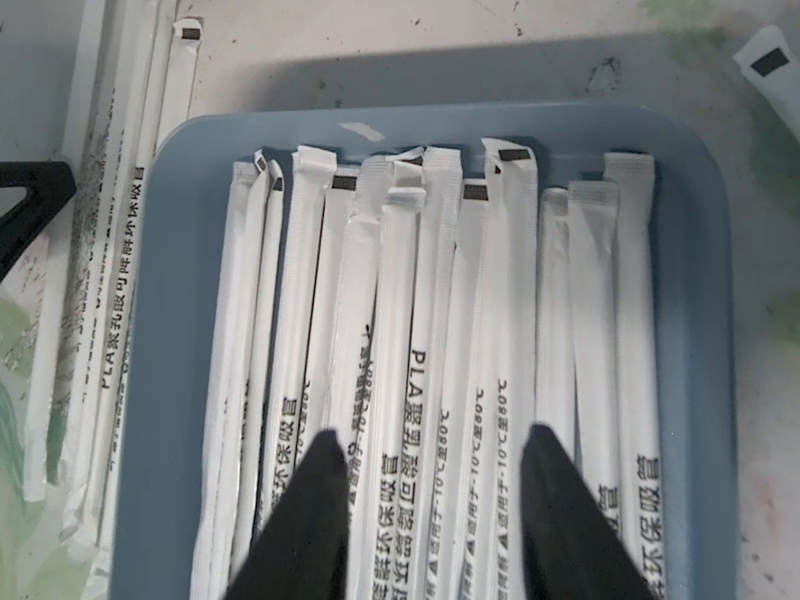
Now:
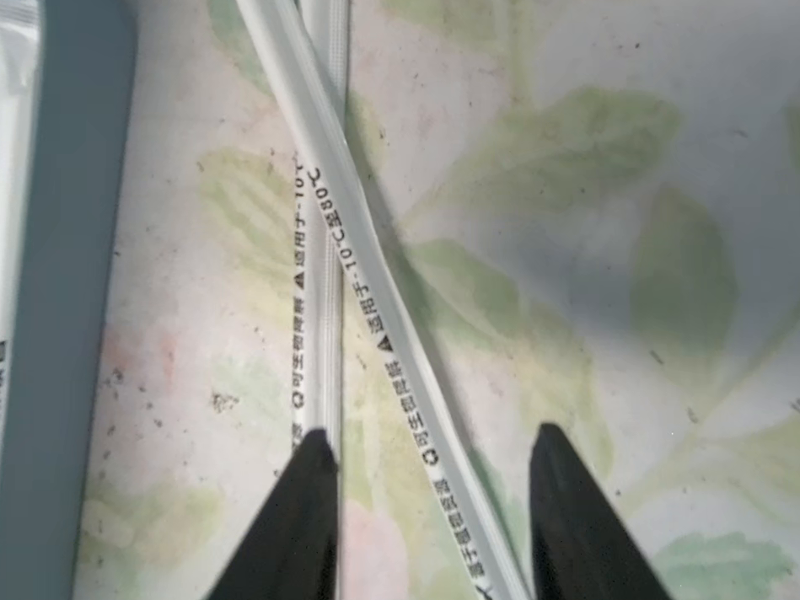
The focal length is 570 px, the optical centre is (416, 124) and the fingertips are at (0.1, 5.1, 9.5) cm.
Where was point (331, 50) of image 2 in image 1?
out of view
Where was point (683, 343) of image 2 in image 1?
out of view
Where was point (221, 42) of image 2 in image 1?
[770, 193]
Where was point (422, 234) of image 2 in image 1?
out of view
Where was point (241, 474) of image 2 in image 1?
out of view
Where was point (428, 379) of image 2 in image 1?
out of view
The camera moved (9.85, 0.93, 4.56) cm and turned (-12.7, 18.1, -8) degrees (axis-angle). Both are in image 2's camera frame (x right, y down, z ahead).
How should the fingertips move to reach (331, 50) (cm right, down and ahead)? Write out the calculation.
Same point in image 1: out of view, so can't triangulate
Depth by eye ≈ 14.8 cm
Right of the camera = (x - centre x) * depth / focal length = (331 - 416) * 14.8 / 570 = -2.2 cm
Down from the camera = (y - centre y) * depth / focal length = (50 - 124) * 14.8 / 570 = -1.9 cm
Offset = (right, down, depth) - fingertips = (-2.2, -1.9, 14.8) - (0.1, 5.1, 9.5) = (-2.3, -7.0, 5.3) cm
Between the fingers? no
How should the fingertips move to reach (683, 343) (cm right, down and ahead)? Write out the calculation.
Same point in image 1: out of view, so can't triangulate
Depth by eye ≈ 14.7 cm
Right of the camera ≈ 6.9 cm
Down from the camera ≈ 5.3 cm
Offset = (right, down, depth) - fingertips = (6.9, 5.3, 14.7) - (0.1, 5.1, 9.5) = (6.8, 0.2, 5.2) cm
Between the fingers? no
